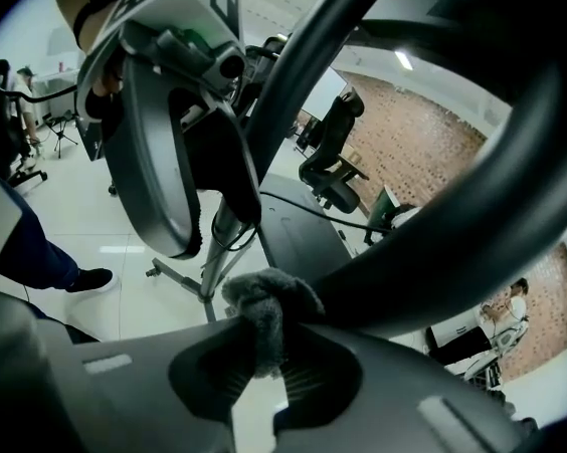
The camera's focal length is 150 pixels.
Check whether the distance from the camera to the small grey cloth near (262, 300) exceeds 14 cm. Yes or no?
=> no
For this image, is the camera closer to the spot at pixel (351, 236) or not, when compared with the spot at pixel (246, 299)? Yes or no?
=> no
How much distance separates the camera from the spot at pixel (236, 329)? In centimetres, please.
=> In camera coordinates, the spot at pixel (236, 329) has a depth of 7.4 cm.
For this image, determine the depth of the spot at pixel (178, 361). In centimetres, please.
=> The image puts the spot at pixel (178, 361) at a depth of 3.5 cm.
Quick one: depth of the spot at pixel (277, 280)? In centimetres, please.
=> Relative to the camera, the spot at pixel (277, 280) sits at a depth of 9.8 cm.
